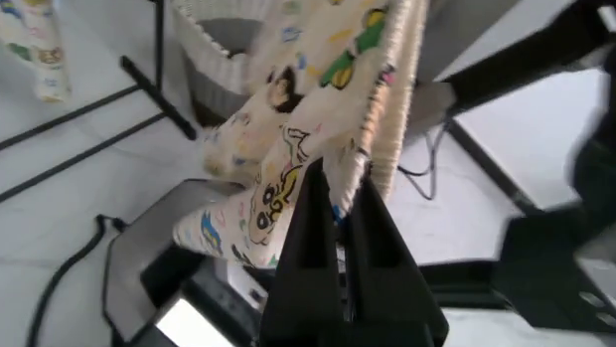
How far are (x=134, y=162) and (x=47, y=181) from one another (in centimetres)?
24.1

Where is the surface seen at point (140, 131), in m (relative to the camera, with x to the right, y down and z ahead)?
(-0.581, -0.145, 1.100)

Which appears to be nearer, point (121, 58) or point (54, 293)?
point (54, 293)

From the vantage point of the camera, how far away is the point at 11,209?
0.865m

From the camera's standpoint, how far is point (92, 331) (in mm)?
839

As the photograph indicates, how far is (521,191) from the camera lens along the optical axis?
1.761 m

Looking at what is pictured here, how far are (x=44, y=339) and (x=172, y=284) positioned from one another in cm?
40.3

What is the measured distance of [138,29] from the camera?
49.70 inches

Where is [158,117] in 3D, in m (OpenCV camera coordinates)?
(-0.540, -0.201, 1.148)

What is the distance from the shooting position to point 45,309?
81.2 centimetres

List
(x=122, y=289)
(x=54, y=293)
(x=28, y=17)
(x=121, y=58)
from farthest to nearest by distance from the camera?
(x=121, y=58) → (x=54, y=293) → (x=122, y=289) → (x=28, y=17)

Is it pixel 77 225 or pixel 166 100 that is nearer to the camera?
pixel 77 225

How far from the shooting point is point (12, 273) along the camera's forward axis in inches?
32.05

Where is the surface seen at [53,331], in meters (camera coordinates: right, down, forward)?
(-0.660, 0.409, 0.804)

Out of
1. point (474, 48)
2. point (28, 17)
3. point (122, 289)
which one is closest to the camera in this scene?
point (28, 17)

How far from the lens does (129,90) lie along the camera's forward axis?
114.2 centimetres

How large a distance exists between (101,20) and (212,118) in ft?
2.004

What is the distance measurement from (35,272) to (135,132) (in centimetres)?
50.1

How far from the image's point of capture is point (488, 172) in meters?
1.802

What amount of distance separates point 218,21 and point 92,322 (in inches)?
38.27

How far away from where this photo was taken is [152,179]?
1.056 m

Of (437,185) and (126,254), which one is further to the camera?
(437,185)

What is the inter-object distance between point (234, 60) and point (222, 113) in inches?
10.43
